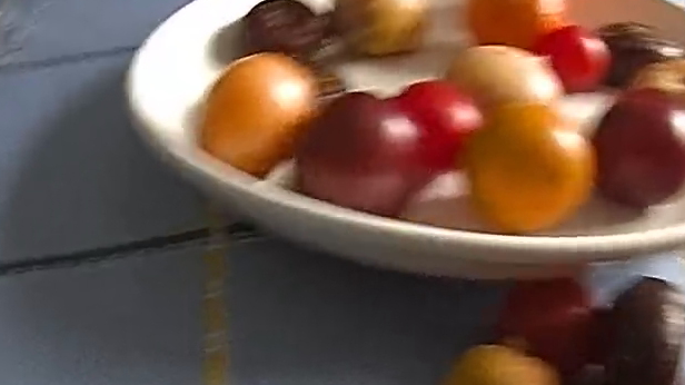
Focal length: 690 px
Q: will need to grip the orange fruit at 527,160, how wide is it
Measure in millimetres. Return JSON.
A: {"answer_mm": 37}
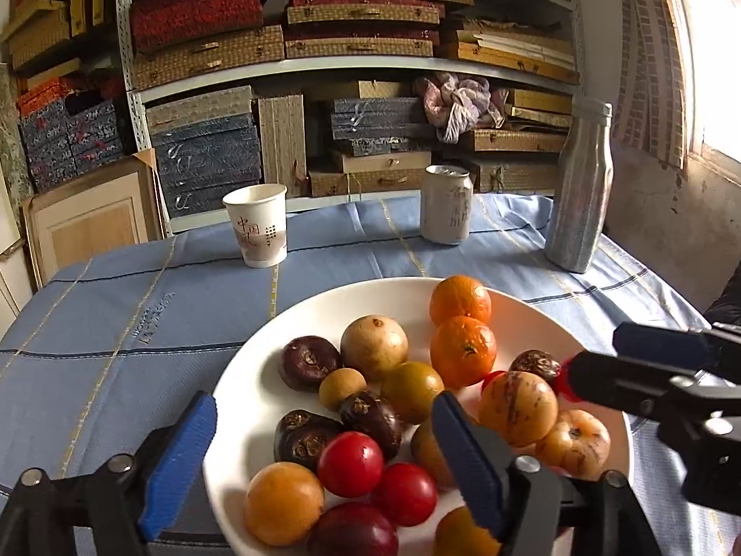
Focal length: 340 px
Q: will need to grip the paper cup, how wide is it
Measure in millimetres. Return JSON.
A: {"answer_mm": 59}
